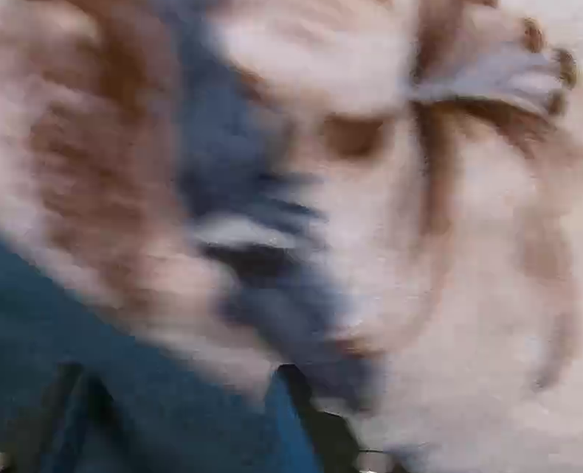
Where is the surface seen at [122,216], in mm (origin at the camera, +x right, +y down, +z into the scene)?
(-50, -6, 128)

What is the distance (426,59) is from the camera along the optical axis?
10.3cm

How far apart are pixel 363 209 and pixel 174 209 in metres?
0.052

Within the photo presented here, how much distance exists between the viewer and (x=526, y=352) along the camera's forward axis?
0.102 meters

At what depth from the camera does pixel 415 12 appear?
3.92 inches

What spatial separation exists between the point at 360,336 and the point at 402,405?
0.022 meters

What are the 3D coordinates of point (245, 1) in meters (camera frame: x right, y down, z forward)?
(-0.009, -0.063, 0.110)

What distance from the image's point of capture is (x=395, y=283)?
0.109 m

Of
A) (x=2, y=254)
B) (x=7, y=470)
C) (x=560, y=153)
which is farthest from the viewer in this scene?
(x=2, y=254)

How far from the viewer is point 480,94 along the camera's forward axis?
0.326 feet

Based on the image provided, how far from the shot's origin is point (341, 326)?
114 millimetres

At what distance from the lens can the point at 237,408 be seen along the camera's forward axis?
0.406 feet

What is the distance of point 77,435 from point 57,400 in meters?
0.010

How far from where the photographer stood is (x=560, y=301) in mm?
99

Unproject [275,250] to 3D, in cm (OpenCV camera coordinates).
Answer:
(-0.4, 0.4, 11.8)

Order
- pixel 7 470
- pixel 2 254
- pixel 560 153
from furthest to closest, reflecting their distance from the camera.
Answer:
pixel 2 254 → pixel 560 153 → pixel 7 470

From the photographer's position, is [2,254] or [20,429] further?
[2,254]

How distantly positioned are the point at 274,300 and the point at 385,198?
0.129 ft

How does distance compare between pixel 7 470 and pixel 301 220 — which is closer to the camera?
pixel 7 470

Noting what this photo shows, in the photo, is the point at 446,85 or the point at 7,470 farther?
the point at 446,85

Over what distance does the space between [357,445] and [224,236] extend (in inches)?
2.54

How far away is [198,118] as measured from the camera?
11.9 centimetres
